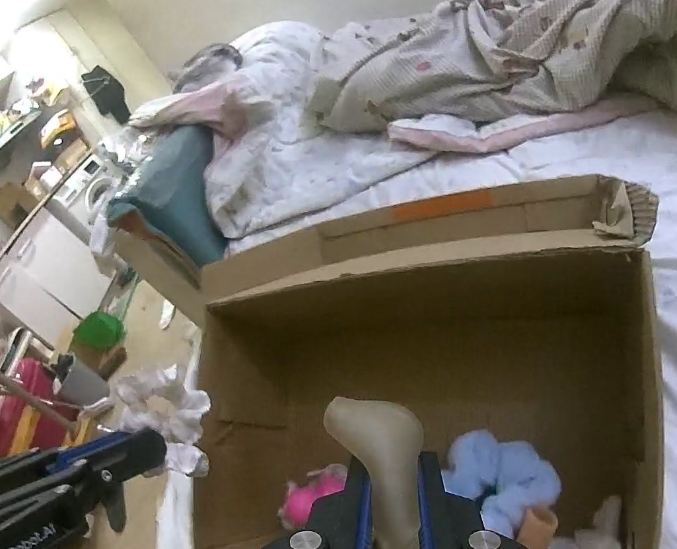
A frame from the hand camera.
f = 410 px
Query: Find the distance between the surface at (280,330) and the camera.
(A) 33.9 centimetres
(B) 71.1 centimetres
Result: A
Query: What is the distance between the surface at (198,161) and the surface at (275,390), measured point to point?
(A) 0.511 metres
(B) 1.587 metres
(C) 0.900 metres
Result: A
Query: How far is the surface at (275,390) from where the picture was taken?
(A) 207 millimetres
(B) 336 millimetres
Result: B
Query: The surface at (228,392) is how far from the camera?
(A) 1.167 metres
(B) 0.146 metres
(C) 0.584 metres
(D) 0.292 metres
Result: D
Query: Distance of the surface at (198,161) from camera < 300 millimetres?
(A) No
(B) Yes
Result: A
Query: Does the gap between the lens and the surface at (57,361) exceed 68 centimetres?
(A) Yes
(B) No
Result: A
